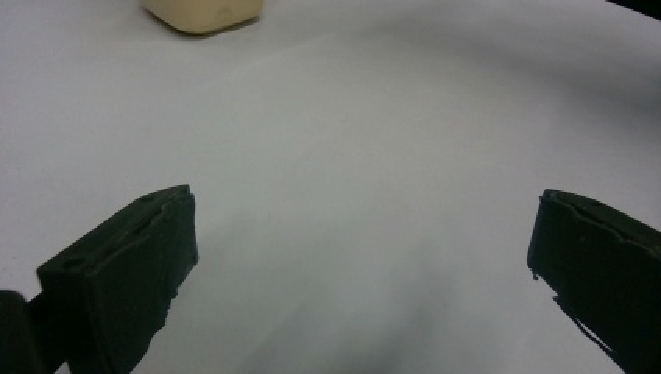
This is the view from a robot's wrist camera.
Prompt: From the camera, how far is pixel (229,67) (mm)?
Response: 239 millimeters

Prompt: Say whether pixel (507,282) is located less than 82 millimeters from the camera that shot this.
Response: nope

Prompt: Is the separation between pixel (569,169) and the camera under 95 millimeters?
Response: nope

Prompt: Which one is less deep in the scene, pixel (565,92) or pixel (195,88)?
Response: pixel (195,88)

